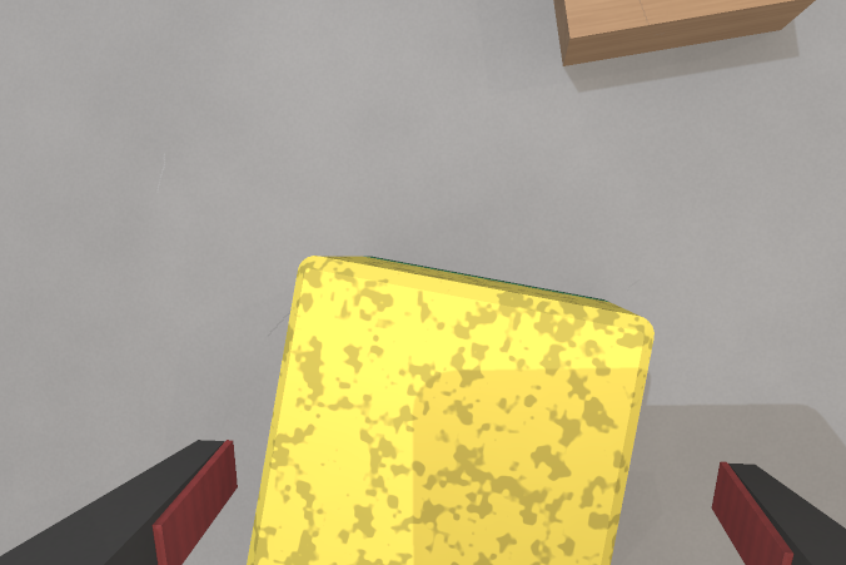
Okay so which is closer to the fingers, the sponge at x=447, y=421 or the point at x=745, y=342?
Answer:
the sponge at x=447, y=421
How far should I advance the hand so its fingertips are level with the block at x=672, y=4, in inches?
Answer:
Around 0.8 inches to go.
how do i move the hand so it points straight at the block at x=672, y=4, left/right and up/down
Report lengths in inches.
Answer:
Needs 1.4 inches right and 3.3 inches up to point at the block at x=672, y=4.
